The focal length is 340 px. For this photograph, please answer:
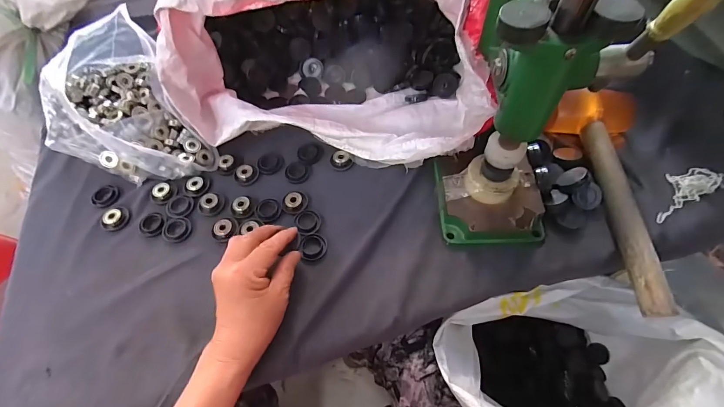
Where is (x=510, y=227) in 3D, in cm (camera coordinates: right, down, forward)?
(16.6, 2.7, 38.6)

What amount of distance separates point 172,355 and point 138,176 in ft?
0.800

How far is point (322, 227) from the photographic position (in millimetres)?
426

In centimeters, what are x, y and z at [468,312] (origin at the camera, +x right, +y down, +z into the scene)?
(15.3, 15.6, 49.4)

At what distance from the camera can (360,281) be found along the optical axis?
1.264ft

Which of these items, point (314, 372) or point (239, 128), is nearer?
point (239, 128)

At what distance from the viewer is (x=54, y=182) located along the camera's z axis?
1.562 ft

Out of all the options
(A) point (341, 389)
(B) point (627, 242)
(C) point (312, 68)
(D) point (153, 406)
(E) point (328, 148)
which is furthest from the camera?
(A) point (341, 389)

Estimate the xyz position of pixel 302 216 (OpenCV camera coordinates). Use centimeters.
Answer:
(-7.5, 1.6, 43.3)

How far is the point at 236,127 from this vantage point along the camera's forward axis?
0.441m

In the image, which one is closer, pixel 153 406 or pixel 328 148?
pixel 153 406

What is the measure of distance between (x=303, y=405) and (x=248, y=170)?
57.3 centimetres

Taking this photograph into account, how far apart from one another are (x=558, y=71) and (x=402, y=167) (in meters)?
0.218

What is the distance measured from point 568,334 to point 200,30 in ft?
2.396

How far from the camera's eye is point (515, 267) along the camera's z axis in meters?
0.401

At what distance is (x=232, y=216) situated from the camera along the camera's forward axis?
1.447ft

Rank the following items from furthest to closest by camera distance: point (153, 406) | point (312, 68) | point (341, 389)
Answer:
point (341, 389)
point (312, 68)
point (153, 406)

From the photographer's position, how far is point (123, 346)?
36.9cm

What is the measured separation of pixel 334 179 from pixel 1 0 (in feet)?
2.289

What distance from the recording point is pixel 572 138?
466 mm

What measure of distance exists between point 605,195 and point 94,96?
67.5 cm

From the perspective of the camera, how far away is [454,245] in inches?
15.81

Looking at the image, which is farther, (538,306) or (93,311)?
(538,306)
